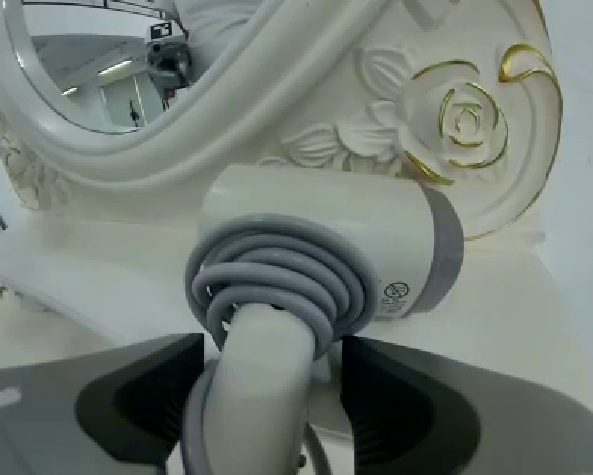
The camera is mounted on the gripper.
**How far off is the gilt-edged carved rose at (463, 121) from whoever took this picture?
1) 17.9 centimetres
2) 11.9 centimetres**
2) 11.9 centimetres

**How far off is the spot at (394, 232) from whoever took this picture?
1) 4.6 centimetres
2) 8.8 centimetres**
2) 8.8 centimetres

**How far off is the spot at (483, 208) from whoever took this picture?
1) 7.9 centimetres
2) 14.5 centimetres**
2) 14.5 centimetres

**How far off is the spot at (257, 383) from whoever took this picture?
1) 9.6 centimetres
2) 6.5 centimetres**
2) 6.5 centimetres

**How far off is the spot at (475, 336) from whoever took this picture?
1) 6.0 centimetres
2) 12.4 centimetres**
2) 12.4 centimetres

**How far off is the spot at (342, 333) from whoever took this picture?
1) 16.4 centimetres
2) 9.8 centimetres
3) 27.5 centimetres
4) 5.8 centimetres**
2) 9.8 centimetres

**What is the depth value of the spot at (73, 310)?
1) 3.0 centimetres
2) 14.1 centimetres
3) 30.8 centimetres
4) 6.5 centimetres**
2) 14.1 centimetres

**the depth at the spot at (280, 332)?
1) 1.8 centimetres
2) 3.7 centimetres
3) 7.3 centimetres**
3) 7.3 centimetres

